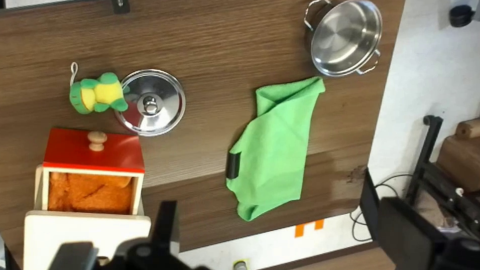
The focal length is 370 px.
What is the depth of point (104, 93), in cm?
43.8
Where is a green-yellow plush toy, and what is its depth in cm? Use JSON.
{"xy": [95, 94], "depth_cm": 43.8}
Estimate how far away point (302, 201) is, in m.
0.66
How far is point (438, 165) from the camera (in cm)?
153.1
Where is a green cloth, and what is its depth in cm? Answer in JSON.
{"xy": [265, 185], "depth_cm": 57.7}
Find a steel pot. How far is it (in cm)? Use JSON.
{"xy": [343, 39], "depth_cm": 48.2}
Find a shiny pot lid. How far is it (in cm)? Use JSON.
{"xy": [153, 93], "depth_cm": 47.9}
